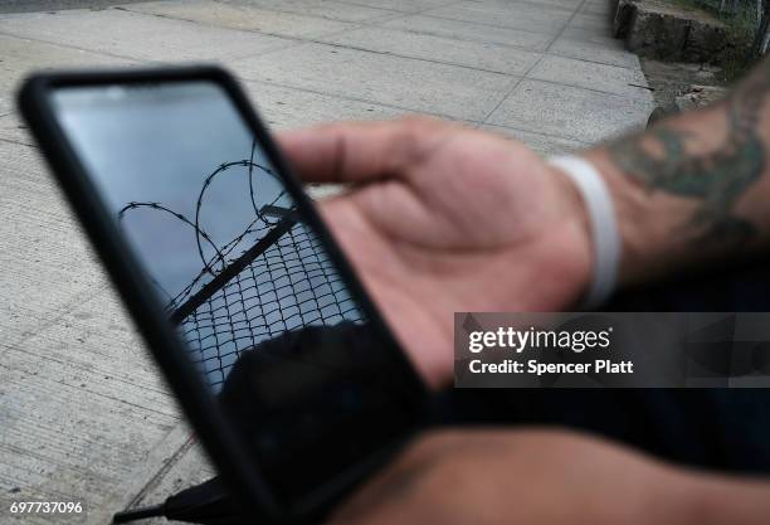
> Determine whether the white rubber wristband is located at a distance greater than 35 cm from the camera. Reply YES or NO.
YES
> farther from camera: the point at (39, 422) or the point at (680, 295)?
the point at (39, 422)
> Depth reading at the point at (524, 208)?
49.7 cm
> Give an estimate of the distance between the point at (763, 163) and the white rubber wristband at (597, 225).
7.5 cm
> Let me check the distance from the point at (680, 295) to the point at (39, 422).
35.9 cm
